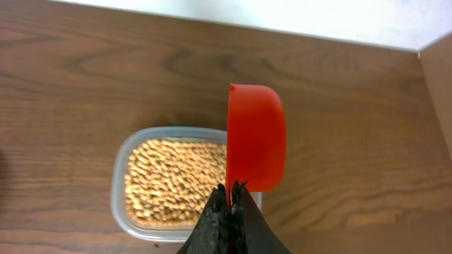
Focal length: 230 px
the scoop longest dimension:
5.7cm.
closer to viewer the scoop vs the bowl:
The scoop.
